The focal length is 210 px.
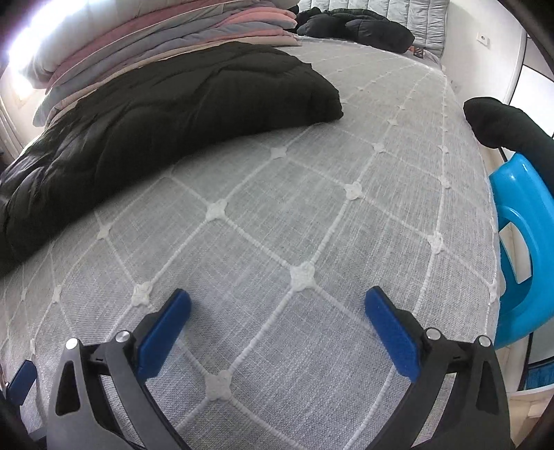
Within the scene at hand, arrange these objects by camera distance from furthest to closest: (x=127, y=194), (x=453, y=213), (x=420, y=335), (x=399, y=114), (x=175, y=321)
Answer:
(x=399, y=114) > (x=127, y=194) > (x=453, y=213) > (x=175, y=321) > (x=420, y=335)

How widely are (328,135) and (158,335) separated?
0.19 meters

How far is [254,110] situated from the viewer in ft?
0.51

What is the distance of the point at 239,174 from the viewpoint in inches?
5.96

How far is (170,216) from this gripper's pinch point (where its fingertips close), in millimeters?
90

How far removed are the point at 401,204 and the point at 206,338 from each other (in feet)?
0.48

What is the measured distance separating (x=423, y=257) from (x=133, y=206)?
217 mm

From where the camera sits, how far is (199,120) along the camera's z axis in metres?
0.14

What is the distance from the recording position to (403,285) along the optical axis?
10.2 cm

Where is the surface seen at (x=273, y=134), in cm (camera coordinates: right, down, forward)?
(-0.3, -8.6, 17.6)

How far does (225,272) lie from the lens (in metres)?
0.11

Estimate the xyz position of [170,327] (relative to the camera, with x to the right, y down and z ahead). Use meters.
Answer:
(-0.049, 0.044, 0.080)

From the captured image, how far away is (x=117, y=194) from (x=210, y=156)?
0.10m

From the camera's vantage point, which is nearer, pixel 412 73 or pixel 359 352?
pixel 359 352

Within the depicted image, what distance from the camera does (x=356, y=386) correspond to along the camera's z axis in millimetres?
77

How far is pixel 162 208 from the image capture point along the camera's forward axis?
0.14 metres

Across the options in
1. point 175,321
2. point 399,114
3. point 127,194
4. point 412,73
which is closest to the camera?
point 175,321

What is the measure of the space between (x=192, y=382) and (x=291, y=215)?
112mm

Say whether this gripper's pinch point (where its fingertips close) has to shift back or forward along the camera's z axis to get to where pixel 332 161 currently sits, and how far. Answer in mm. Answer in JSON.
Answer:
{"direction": "forward", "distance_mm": 24}

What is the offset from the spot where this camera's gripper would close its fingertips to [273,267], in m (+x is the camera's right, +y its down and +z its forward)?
(-0.003, -0.017, -0.016)

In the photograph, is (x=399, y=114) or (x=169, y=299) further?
(x=399, y=114)

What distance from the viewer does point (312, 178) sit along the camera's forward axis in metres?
0.14

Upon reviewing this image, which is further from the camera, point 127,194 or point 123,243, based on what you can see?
point 127,194

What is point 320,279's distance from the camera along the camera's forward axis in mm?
108

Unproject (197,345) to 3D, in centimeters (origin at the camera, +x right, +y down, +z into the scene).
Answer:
(-4.1, 5.9, 9.3)

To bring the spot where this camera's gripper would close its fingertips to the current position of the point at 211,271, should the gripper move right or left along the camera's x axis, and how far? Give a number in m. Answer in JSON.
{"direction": "left", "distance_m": 0.038}

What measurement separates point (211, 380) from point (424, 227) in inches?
6.19
